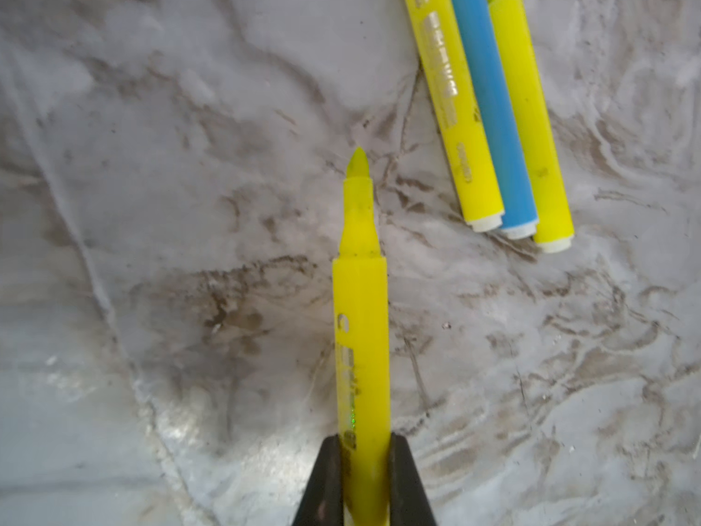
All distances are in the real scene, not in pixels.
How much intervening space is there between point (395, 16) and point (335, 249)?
0.087 meters

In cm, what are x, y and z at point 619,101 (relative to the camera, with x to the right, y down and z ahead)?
(13.6, -7.6, 15.4)

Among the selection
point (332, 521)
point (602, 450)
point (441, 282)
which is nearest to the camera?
point (332, 521)

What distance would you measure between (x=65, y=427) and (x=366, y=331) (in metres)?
0.103

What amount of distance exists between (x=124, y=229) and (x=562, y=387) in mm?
200

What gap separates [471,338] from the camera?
138 millimetres

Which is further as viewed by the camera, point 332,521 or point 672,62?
point 672,62

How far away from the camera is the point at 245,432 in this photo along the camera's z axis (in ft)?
0.382

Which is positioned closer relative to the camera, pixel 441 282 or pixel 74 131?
pixel 74 131

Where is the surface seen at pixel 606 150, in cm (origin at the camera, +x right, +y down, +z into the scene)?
(13.0, -5.3, 15.3)

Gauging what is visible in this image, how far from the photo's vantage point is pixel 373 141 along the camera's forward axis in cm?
12.4

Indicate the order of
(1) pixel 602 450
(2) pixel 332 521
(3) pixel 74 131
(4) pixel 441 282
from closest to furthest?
1. (2) pixel 332 521
2. (3) pixel 74 131
3. (4) pixel 441 282
4. (1) pixel 602 450

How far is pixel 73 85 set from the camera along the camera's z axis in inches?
4.01

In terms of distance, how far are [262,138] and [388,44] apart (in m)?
0.060

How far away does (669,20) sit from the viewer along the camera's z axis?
0.160m

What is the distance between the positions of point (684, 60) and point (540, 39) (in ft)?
0.323

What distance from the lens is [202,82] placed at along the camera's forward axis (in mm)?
110

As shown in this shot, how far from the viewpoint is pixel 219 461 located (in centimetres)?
11.5

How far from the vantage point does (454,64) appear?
0.116 metres

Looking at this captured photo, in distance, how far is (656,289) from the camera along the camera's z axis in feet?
0.546

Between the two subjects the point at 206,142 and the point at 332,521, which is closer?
the point at 332,521

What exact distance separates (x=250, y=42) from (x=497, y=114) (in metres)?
0.094

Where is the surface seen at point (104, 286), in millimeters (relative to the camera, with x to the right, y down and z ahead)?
(-78, 7, 105)
